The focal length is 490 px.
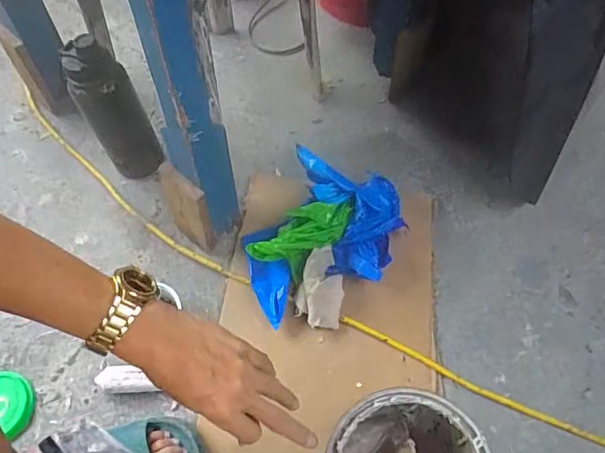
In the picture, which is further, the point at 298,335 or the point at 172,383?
the point at 298,335

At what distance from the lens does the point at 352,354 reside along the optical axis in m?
0.714

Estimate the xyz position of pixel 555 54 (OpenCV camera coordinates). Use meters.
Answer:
(0.311, -0.211, 0.600)

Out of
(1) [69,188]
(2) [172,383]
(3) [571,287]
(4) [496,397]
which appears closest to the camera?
(2) [172,383]

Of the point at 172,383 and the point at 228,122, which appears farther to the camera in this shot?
the point at 228,122

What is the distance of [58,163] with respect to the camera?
88.8 cm

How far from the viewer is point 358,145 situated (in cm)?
93.8

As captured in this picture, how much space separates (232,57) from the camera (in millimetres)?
1064

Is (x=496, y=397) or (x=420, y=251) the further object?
(x=420, y=251)

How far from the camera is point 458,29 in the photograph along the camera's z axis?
2.888 ft

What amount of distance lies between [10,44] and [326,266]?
0.663 metres

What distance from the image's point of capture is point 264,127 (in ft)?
3.171

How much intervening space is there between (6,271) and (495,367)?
64.1cm

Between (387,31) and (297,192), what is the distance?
0.365 metres

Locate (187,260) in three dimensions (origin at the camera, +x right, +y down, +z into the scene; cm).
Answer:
(-18.5, 5.5, 78.9)

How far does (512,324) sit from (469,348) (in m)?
0.080

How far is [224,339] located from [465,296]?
18.90 inches

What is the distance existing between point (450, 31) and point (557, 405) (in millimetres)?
638

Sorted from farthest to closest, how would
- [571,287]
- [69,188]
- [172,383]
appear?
1. [69,188]
2. [571,287]
3. [172,383]

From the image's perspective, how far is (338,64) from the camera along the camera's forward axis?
1.042 m

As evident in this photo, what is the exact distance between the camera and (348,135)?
94.7cm

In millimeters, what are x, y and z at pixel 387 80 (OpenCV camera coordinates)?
(172, -292, 985)

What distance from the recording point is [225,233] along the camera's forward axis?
0.813 meters
